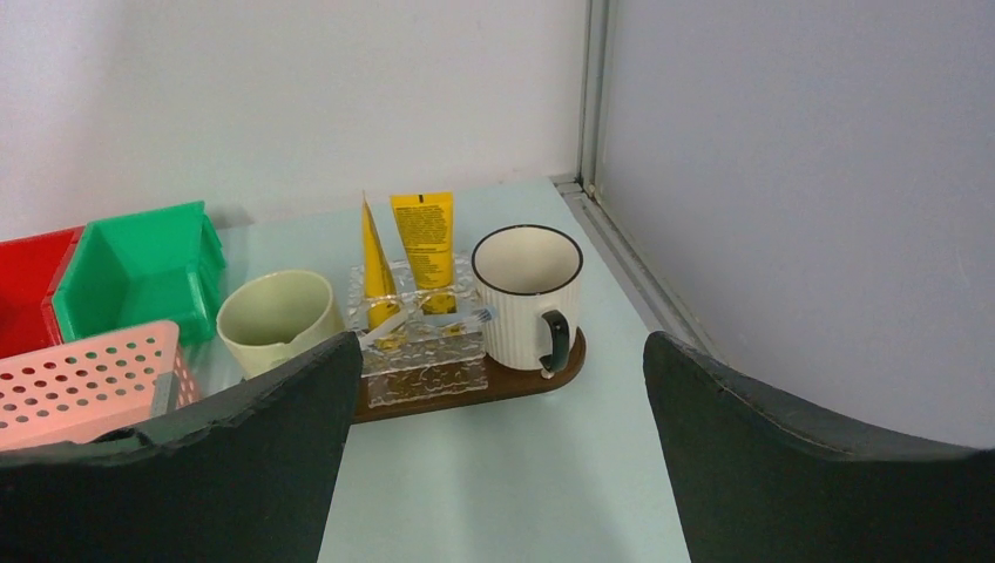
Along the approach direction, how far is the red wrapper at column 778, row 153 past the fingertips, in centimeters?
I can't answer that: there isn't a red wrapper in the photo.
Give the pixel coordinates of any tray.
column 516, row 381
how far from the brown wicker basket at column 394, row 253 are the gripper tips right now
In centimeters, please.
I can't spot any brown wicker basket.
